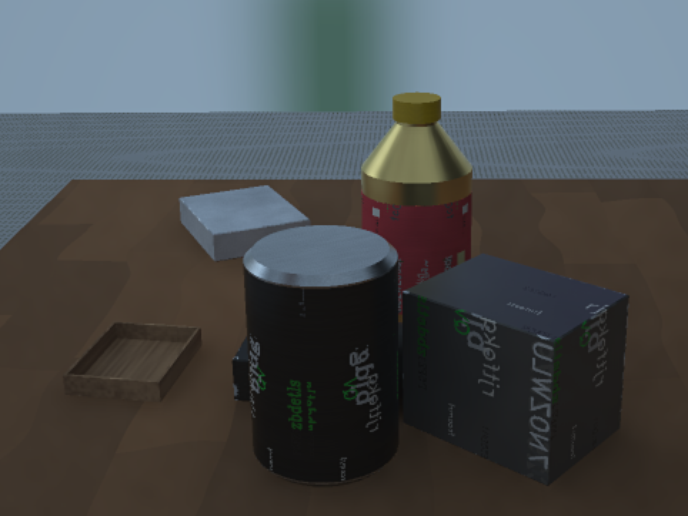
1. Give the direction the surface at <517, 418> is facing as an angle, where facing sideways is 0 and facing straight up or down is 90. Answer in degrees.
0 deg.
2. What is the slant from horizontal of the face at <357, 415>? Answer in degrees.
90 deg.
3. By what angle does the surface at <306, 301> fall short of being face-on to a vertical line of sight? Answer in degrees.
90 deg.
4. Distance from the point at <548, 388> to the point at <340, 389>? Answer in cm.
9.6 cm.
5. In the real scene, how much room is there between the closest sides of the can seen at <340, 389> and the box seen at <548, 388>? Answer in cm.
1.0 cm.
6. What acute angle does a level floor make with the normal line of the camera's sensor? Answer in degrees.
22 deg.
